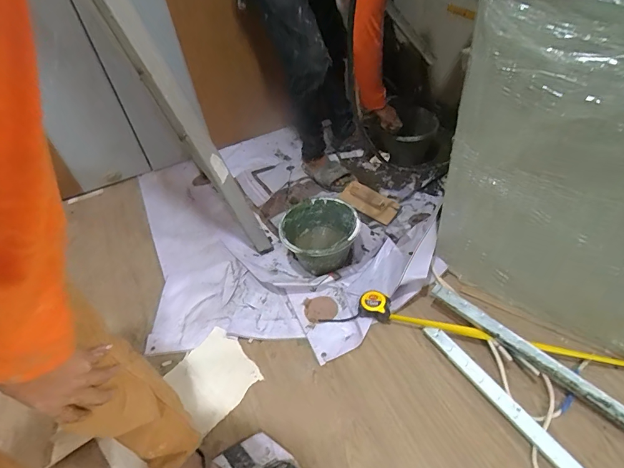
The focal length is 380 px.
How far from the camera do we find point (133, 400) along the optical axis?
1.982 feet

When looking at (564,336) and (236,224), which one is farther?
(236,224)

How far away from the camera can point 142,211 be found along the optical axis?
62.51 inches

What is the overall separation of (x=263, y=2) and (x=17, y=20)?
1094 millimetres

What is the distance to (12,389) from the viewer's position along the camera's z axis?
1.517 feet

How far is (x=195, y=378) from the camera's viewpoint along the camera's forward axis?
104.0cm

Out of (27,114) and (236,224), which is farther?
(236,224)

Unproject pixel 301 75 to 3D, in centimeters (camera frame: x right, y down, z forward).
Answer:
(-3.6, -53.9, 129.7)

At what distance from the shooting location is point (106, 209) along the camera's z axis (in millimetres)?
1570

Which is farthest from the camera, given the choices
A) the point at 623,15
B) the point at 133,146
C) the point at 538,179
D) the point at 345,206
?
the point at 133,146

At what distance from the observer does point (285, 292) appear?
1.208 meters

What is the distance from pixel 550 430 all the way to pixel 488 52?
0.838 meters

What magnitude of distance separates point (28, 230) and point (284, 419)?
804 millimetres

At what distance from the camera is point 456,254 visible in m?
1.132

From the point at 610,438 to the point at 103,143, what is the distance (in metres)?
1.891

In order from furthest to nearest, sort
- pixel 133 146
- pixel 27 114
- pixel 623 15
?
pixel 133 146 > pixel 623 15 > pixel 27 114

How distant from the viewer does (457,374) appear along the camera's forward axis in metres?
0.957

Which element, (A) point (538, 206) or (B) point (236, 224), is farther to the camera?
(B) point (236, 224)

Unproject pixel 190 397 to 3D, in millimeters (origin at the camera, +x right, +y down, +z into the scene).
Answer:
(-324, 439, 1025)

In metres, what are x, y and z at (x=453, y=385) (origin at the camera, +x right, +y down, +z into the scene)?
(0.356, 0.380, 0.943)

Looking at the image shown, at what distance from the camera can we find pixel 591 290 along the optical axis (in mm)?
902

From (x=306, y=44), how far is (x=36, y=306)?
1145 millimetres

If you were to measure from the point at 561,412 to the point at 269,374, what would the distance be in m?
0.714
